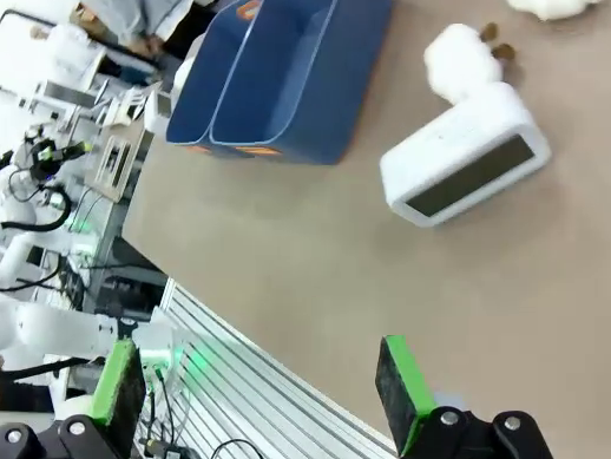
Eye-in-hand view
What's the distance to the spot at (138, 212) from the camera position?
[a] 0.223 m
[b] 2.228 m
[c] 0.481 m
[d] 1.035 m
d
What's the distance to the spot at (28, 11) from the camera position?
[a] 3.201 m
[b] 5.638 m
a
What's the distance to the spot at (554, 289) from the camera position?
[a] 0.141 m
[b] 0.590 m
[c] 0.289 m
c
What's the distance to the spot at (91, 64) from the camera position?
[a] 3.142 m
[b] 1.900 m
a
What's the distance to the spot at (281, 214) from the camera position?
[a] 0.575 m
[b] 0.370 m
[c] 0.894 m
a
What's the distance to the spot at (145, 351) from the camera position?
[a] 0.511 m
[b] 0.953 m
b
